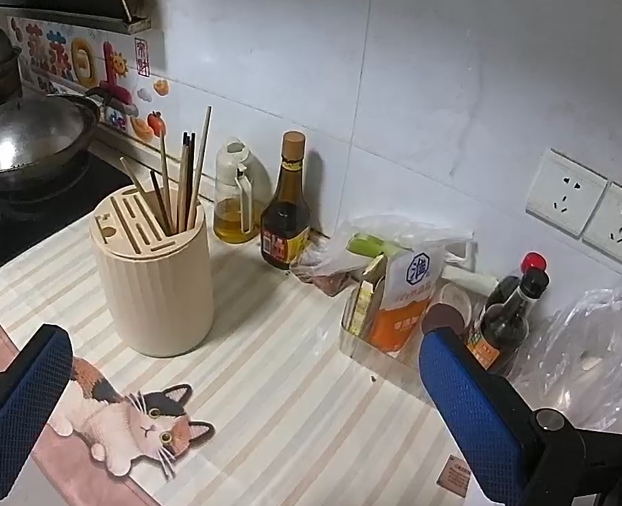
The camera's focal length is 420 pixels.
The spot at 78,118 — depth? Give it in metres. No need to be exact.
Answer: It's 0.77 metres away.
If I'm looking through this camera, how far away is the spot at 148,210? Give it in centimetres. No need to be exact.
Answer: I'd say 50 centimetres.
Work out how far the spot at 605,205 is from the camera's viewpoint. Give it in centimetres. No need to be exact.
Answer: About 45 centimetres.
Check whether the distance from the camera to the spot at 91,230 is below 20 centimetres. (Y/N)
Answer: N
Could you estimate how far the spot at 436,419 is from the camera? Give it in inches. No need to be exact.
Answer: Depth: 22 inches.
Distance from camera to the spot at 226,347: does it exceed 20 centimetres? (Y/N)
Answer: Y
